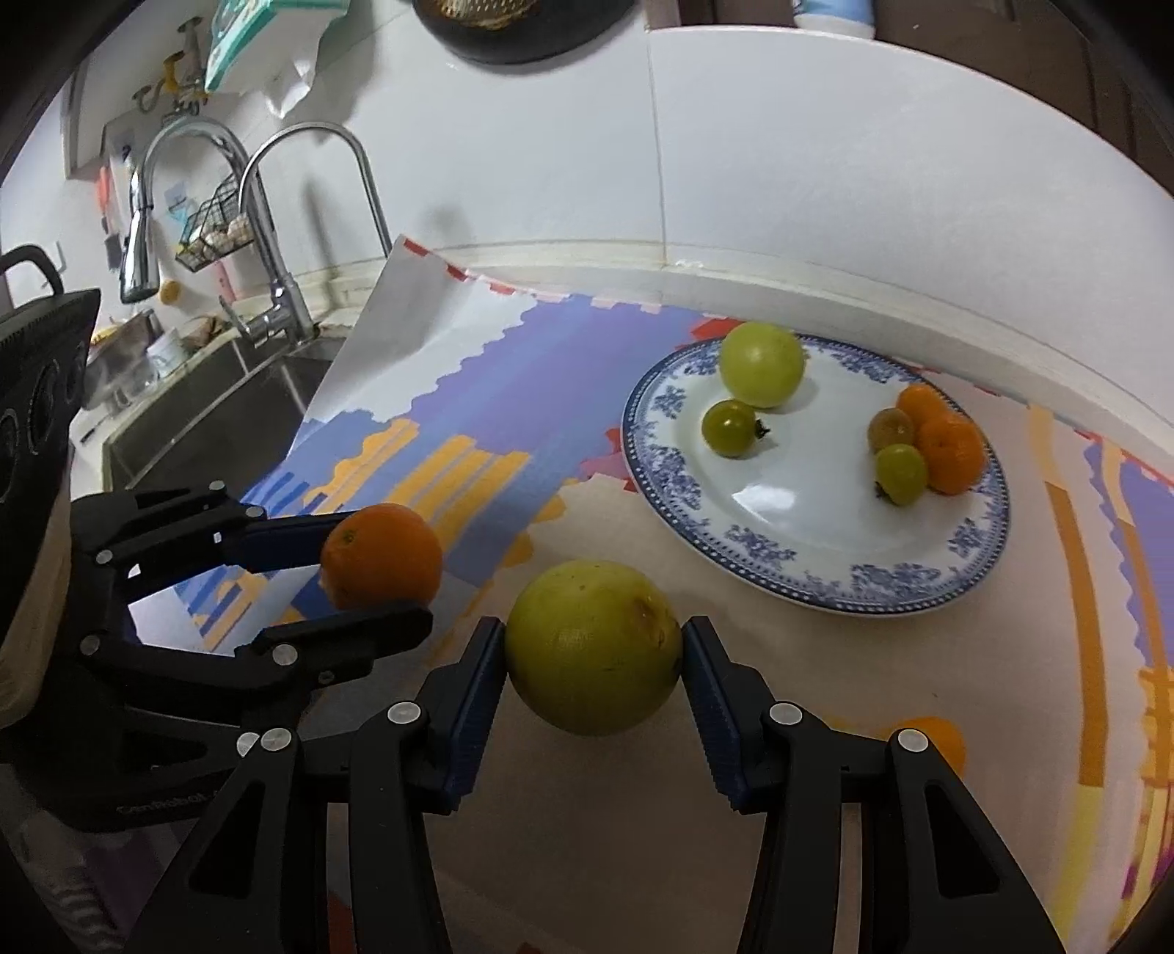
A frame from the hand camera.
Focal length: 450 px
Question: Tell me the distance between the orange located at (381, 555) and the large yellow-green fruit located at (593, 637).
Answer: 6.8 cm.

Question: will need to grip the large yellow-green fruit located at (593, 637), how wide is it
Answer: 4.2 cm.

Question: I'd like the distance from the camera to the orange located at (381, 555).
Answer: 12.1 cm.

Question: Report the depth value at the large yellow-green fruit located at (593, 637).
Answer: 9.6 cm.

Question: Along the viewing direction, how far away is the plate located at (792, 514)?
Answer: 18.7 cm.

